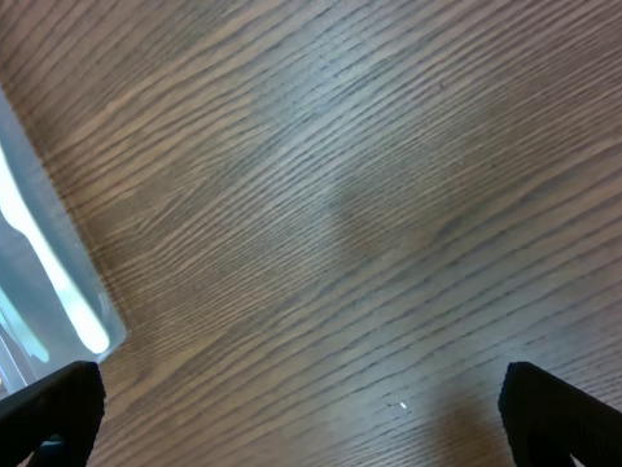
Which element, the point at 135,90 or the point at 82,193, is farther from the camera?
the point at 82,193

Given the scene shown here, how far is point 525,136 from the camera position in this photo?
0.222 m

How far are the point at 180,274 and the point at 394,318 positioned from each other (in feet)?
0.462

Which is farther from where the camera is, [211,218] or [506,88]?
[211,218]

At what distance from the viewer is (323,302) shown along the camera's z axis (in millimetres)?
263

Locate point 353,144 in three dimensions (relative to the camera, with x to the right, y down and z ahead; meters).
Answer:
(0.024, -0.050, 0.239)

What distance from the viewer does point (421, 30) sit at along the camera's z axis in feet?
0.724

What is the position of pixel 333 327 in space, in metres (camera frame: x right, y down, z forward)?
(0.014, 0.059, 0.265)

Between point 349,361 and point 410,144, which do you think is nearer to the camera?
point 410,144

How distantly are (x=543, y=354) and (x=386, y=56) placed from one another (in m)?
0.189

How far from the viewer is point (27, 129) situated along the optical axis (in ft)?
0.907

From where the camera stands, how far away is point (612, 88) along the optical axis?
21.1 centimetres

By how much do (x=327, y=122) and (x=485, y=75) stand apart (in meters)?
0.086

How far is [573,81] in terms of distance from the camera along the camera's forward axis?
213 millimetres

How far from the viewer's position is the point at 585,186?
0.222 m

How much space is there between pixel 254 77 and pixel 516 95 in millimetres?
142

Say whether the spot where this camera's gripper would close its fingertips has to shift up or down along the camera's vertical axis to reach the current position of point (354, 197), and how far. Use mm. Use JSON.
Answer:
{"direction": "up", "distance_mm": 55}

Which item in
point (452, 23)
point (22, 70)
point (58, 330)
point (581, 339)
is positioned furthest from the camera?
point (58, 330)

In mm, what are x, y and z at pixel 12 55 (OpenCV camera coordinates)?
(-197, -118, 267)

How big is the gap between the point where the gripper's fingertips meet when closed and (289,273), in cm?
16.8

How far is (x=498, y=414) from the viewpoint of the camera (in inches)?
10.08

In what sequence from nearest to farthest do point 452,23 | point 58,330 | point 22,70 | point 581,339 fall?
point 452,23 < point 581,339 < point 22,70 < point 58,330

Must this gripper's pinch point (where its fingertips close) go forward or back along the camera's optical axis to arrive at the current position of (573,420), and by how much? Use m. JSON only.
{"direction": "back", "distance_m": 0.023}

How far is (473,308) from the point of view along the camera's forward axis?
0.246 m

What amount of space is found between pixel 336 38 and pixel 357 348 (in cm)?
18.3

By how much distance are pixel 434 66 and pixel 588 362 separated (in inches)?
7.27

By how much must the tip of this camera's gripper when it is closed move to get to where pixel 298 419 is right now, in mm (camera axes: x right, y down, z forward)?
(-5, 91, 188)
